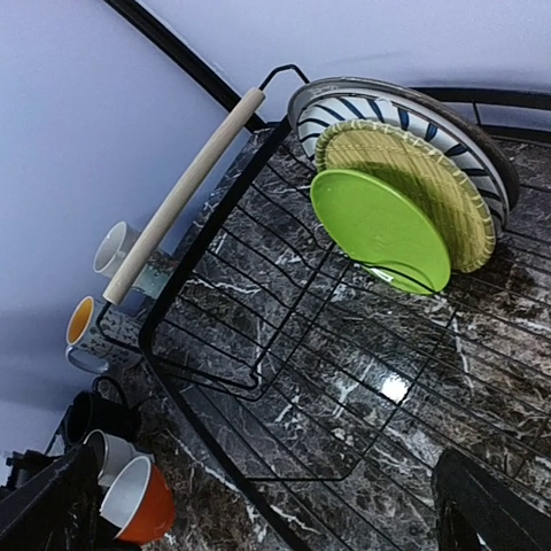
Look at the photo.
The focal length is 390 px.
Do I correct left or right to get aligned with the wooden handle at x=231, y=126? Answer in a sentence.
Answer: Compared with the jaws, the wooden handle at x=231, y=126 is off to the left.
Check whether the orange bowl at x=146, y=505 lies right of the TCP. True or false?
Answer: false
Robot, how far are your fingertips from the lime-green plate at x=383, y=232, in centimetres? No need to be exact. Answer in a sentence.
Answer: The Euclidean distance from the gripper fingertips to the lime-green plate at x=383, y=232 is 28 centimetres.
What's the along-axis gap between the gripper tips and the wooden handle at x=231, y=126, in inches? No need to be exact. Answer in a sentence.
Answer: The wooden handle at x=231, y=126 lies ahead of the gripper tips, along the gripper axis, by 12 inches.
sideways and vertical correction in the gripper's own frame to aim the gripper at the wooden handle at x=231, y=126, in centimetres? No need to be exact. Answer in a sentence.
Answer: To line the gripper up with the wooden handle at x=231, y=126 in its own frame, it should move 3 centimetres to the left and 6 centimetres up.
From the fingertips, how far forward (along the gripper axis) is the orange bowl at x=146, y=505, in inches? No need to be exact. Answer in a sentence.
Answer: Ignoring sideways offset, the orange bowl at x=146, y=505 is ahead of the fingertips along the tool axis by 5 inches.
